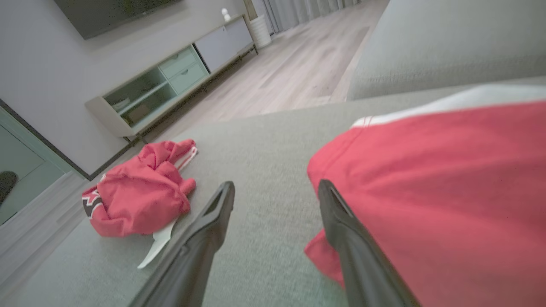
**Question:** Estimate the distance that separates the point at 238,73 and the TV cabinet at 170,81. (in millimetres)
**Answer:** 801

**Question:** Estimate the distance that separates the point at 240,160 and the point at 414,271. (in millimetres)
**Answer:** 227

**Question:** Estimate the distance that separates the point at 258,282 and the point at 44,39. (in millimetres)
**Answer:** 2330

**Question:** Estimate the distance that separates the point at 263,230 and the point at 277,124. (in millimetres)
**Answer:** 200

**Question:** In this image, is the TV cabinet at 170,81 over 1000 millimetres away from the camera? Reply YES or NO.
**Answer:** YES

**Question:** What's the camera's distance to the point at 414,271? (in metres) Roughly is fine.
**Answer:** 0.11

